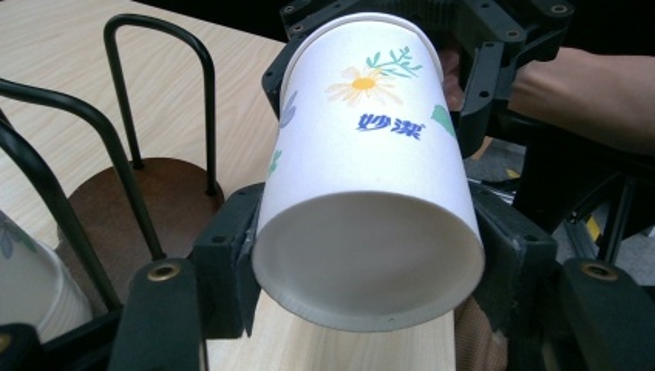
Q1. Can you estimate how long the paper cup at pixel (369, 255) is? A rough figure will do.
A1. 9cm.

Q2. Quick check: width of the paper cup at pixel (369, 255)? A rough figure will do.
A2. 4cm.

